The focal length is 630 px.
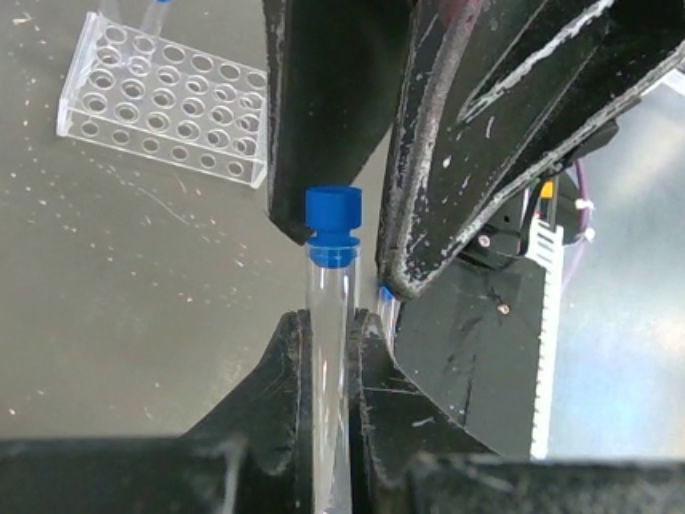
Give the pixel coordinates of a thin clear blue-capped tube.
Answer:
(328,284)

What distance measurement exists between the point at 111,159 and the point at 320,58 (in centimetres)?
29.1

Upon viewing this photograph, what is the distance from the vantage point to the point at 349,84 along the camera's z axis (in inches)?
5.76

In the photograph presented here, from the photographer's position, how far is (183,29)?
46.0 cm

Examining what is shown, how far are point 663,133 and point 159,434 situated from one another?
23.59 inches

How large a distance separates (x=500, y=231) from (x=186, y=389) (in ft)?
0.89

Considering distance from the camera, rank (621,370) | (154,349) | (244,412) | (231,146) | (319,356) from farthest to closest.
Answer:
(621,370) → (231,146) → (154,349) → (319,356) → (244,412)

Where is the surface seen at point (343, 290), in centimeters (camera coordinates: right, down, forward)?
(0.0, 0.7, 14.0)

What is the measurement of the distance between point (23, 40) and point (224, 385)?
260mm

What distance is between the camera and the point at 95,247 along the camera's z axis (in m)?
0.36

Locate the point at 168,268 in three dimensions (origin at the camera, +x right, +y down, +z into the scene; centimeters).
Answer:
(-10.6, 0.7, 37.9)

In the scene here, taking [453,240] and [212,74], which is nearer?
[453,240]

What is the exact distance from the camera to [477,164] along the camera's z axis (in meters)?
0.12

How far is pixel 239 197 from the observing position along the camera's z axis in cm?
42.0

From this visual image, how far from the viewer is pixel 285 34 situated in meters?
0.13

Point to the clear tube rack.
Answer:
[172,103]

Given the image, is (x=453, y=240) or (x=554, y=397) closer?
(x=453, y=240)

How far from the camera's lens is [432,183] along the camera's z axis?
115 millimetres

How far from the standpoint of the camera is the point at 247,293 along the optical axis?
394 mm
